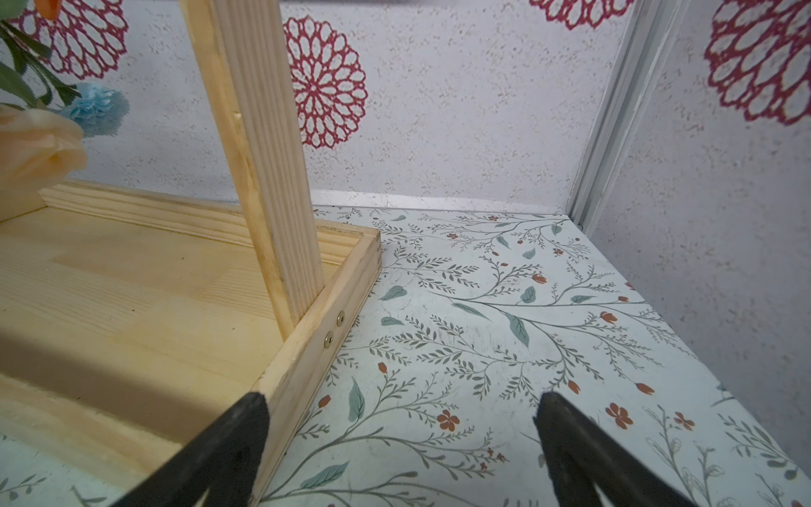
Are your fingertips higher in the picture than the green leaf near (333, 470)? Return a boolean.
True.
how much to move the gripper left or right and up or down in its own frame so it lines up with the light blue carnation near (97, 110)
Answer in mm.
It's 300mm left and 77mm up in the gripper's frame.
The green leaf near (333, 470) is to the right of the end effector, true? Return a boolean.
False
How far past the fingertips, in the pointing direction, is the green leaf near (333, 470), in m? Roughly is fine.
Looks like 0.04m.
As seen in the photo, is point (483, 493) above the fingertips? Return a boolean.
False.
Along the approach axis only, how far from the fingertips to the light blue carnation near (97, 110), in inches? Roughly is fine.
9in more.
